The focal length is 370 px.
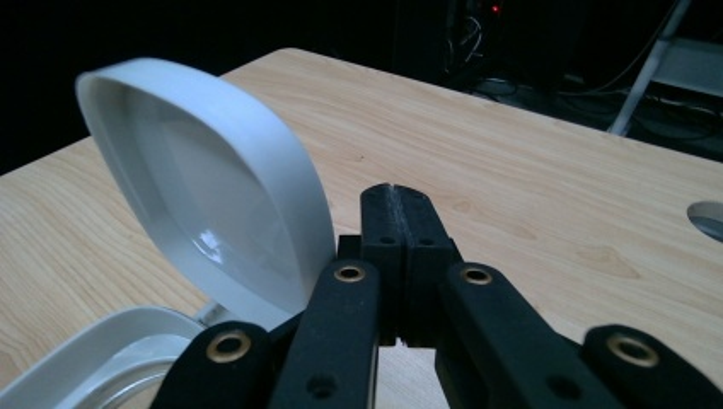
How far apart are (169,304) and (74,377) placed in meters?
0.061

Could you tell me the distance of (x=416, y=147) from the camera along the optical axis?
364 mm

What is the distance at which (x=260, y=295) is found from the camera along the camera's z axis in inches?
7.06

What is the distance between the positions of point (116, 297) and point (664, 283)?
1.207ft

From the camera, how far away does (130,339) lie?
8.43 inches

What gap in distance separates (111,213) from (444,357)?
1.078 feet

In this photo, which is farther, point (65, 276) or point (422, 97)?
point (422, 97)

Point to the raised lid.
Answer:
(205, 188)

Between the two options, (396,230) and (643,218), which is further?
(643,218)

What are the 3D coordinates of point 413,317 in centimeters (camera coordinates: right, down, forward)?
(1.2, 2.5, 8.1)

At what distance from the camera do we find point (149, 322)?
21.5cm

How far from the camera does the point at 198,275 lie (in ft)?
0.595

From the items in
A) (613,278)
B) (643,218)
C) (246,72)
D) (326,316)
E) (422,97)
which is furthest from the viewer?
(246,72)

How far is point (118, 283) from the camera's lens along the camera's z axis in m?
0.260

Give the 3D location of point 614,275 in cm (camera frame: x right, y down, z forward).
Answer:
(17.2, 4.8, 24.9)

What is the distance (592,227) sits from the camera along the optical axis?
0.280 m

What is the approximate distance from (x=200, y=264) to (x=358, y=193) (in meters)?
0.162

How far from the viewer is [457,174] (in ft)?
1.088
